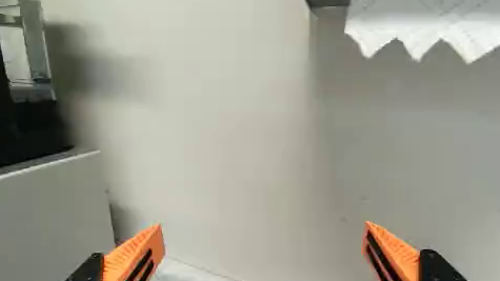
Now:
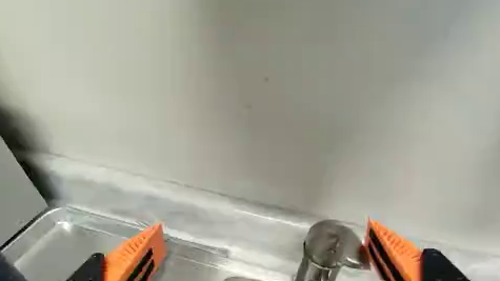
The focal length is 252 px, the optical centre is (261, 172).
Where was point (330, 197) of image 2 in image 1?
out of view
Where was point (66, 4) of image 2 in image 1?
[203, 135]
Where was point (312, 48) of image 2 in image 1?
[411, 180]
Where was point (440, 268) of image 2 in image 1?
on the gripper
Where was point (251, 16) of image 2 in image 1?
[358, 153]
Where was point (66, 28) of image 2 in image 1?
[196, 150]
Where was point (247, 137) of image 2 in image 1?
[339, 248]
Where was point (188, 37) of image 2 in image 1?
[300, 164]
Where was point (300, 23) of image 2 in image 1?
[401, 161]
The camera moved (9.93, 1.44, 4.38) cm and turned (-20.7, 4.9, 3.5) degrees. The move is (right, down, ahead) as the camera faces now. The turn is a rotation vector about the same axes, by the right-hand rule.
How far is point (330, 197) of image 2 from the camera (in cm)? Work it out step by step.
Same point in image 1: out of view, so can't triangulate
Depth by eye ≈ 36.6 cm
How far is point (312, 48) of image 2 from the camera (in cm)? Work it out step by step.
Same point in image 1: (411, 180)
Lens distortion: small
Without the rotation = (411, 180) rotated by (20.7, -4.9, -3.5) degrees = (388, 79)
Disparity in x = 388 − 312 = 76 px
Pixels from centre = 388 − 261 = 127 px
Depth = (focal length × move right − pixels from centre × move ahead) ÷ disparity = (252 × 9.93 − 127 × 4.38) ÷ 76 = (2502.36 − 556.26) ÷ 76 = 1946.1 ÷ 76 = 25.6 cm
